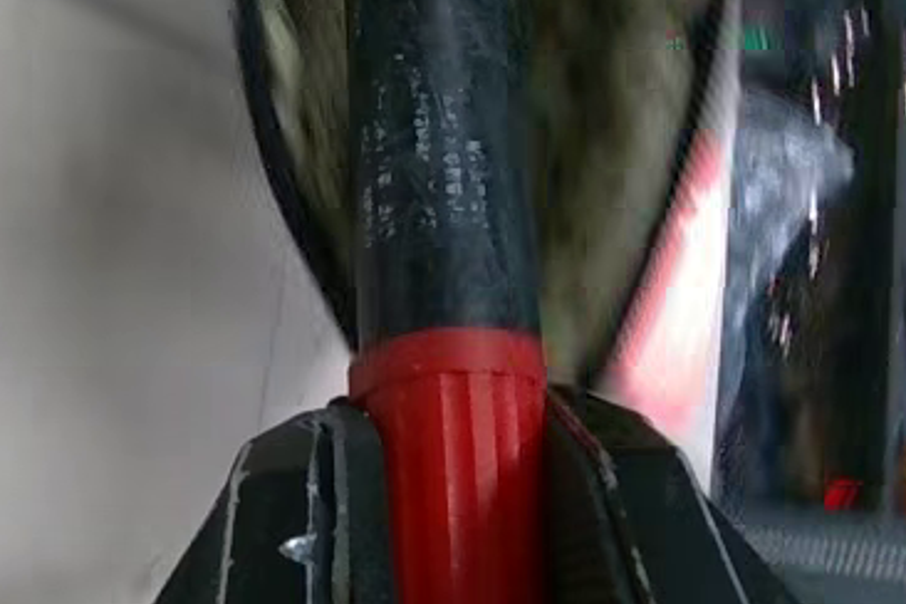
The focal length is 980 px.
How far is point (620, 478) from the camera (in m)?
0.077
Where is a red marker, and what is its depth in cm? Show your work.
Pixel: (429, 105)
Opposite edges: (357, 225), (533, 222)
Size in pixels = sqrt((533 - 357)**2 + (225 - 222)**2) = 176 px
True size ~ 1.8 cm
Distance from the camera = focal length * true size / size in pixels = 980 * 1.8 / 176 = 10.0 cm
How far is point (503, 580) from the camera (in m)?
0.084
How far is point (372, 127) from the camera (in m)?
0.103
